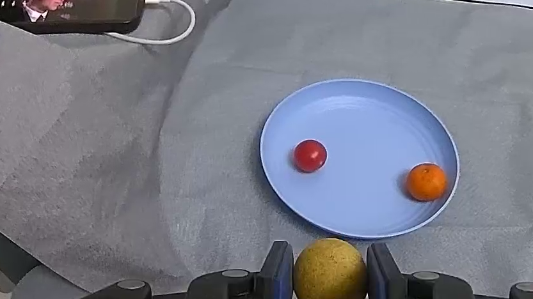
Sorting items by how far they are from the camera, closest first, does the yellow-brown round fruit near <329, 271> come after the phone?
no
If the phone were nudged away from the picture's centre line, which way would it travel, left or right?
left
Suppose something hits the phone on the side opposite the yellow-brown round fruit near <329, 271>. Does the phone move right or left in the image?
right
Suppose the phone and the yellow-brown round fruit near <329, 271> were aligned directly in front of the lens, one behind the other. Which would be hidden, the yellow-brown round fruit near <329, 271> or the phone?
the phone
